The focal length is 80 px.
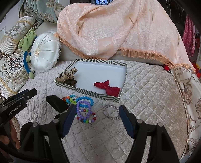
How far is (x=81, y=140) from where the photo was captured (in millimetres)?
184

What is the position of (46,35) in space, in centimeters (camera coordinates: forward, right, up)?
(42.5, -41.2, 41.5)

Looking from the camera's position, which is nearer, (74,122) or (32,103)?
(74,122)

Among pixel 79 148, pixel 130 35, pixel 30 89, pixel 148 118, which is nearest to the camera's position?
pixel 79 148

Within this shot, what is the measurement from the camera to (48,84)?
0.406m

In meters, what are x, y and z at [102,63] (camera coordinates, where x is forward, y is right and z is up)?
(0.436, 0.033, 0.129)

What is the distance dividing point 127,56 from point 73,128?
0.494 metres

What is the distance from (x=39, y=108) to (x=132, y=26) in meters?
0.660

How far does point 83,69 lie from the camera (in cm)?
44.0

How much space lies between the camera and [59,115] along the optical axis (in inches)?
9.30

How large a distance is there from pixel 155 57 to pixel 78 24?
0.548 meters

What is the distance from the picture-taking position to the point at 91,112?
0.246m

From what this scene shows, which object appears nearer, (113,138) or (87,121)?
(113,138)

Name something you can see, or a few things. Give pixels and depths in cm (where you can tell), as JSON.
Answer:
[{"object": "striped tray", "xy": [87, 91], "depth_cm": 28.3}, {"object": "black headband", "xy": [56, 102], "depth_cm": 26.0}, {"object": "red bow", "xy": [108, 86], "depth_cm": 30.3}, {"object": "dark scrunchie", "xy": [71, 82], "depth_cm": 34.1}, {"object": "silver bracelet", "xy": [111, 112]}, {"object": "leopard-print bow", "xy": [68, 75], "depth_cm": 32.4}]

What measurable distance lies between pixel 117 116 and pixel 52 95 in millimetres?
270

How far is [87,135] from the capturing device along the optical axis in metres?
0.195

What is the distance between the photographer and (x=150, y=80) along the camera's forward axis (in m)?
0.317

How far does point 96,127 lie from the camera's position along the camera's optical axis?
0.697 ft
